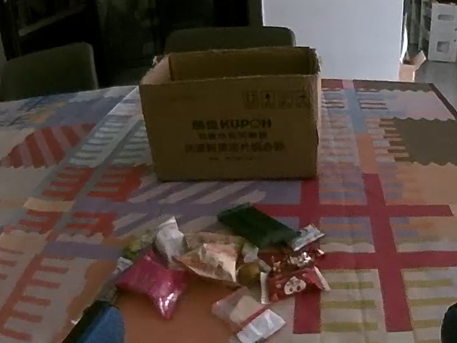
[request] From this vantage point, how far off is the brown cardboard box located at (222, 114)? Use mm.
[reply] 477 mm.
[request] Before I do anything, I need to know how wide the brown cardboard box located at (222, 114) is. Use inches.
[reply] 8.9 in.
